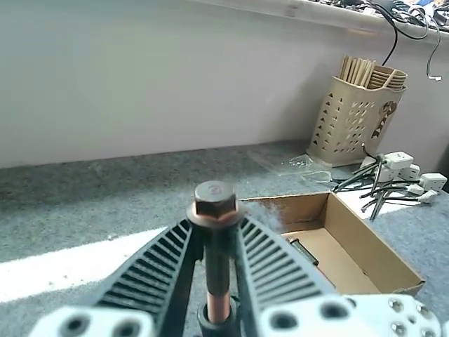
Edge to edge, how wide is the bolt @ x=215, y=199 (millimetres)? A rough figure will do. Number only.
15
Depth reading at the bolt @ x=215, y=199 (millimetres)? A rough figure will do. Number only.
112
